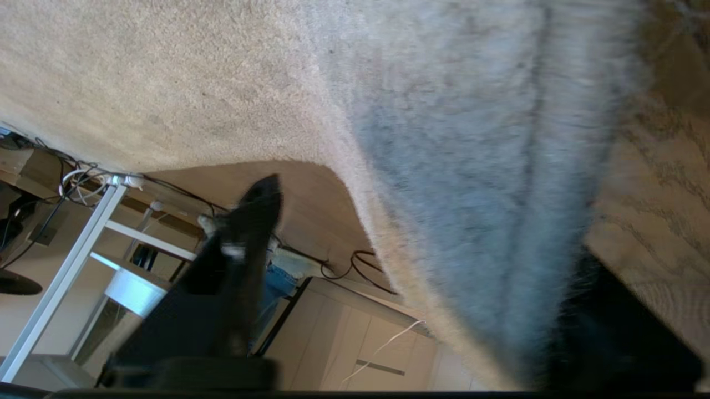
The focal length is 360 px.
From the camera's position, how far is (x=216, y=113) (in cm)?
35.8

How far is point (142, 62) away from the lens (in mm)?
309

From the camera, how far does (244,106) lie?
318 mm

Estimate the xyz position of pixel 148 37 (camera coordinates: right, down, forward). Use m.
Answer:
(-0.156, -0.129, 0.264)

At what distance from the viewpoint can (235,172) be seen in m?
0.62

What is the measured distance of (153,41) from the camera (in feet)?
0.88

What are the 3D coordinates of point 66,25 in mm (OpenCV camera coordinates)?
(-242, -153, 292)

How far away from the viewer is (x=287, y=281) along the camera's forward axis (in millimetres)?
1484

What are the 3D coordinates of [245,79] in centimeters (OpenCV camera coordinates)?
(-8.6, -9.9, 27.4)

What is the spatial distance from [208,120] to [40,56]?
203 millimetres

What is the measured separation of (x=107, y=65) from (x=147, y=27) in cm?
12.7

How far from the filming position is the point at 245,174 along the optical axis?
623 millimetres

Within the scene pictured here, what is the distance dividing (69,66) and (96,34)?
13.1 centimetres

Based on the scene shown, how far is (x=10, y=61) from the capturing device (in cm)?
44.7

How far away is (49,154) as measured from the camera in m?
1.34
